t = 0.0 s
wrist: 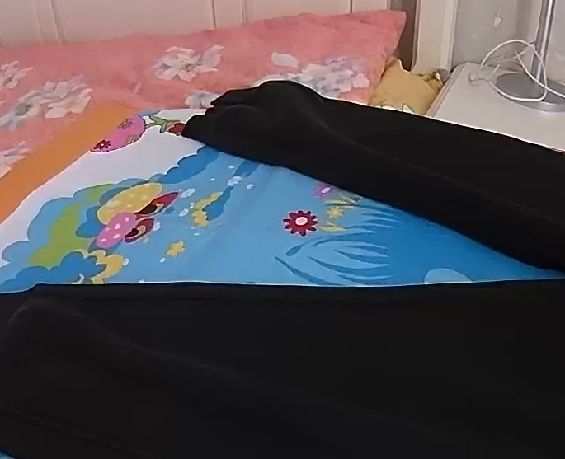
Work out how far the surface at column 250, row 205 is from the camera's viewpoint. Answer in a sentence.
It's roughly 527 mm from the lens.
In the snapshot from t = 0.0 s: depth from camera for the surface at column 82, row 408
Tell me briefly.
Close to 331 mm.
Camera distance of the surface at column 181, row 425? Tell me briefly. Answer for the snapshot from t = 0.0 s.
About 313 mm.
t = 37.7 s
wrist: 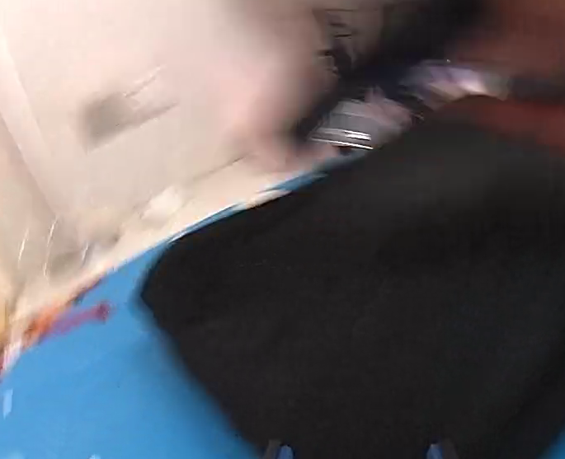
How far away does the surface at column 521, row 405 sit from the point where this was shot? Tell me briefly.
177 mm.
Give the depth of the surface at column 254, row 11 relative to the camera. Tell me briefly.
980 mm.
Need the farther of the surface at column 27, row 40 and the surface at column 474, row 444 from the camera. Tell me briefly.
The surface at column 27, row 40, I'd say.
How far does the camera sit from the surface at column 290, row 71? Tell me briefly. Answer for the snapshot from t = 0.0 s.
Close to 764 mm.
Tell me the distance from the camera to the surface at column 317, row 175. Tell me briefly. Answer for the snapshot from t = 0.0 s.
Close to 543 mm.
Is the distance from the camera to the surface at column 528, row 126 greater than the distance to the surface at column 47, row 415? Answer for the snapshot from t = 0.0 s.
Yes
